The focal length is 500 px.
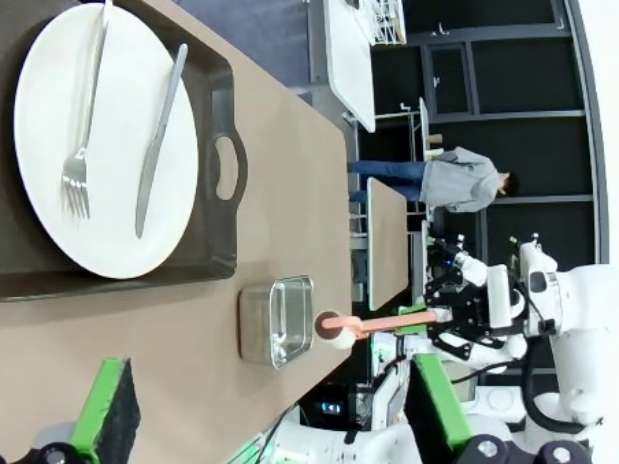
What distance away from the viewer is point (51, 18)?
36.4 centimetres

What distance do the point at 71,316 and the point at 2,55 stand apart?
22.7 centimetres

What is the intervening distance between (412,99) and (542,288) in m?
4.099

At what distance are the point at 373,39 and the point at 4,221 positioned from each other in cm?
178.3

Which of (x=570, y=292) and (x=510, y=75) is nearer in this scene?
(x=570, y=292)

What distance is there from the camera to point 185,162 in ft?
1.755

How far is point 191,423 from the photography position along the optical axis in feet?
1.839

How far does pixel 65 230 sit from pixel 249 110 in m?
0.446

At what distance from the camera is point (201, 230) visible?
59.9cm

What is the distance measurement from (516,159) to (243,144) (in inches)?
155.18

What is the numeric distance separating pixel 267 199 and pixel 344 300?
516 mm

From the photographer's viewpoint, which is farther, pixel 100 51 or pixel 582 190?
pixel 582 190

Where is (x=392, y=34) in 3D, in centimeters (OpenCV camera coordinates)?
(39.9, -91.7, 218.9)

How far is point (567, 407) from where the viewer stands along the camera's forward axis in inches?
25.01

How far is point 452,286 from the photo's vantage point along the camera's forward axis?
0.700m

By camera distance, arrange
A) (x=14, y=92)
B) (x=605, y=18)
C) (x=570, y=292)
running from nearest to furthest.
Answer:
(x=14, y=92), (x=570, y=292), (x=605, y=18)

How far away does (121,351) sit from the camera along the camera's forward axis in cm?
45.0

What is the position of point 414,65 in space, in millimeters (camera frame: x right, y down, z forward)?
(1006, -1565, 4462)

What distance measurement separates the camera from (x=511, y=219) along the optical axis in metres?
4.122

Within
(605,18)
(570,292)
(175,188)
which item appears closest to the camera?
(175,188)

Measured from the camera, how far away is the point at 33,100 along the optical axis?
0.330 metres

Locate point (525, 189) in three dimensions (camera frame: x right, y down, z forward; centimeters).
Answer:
(189.7, -36.7, 409.4)

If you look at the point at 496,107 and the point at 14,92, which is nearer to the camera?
the point at 14,92
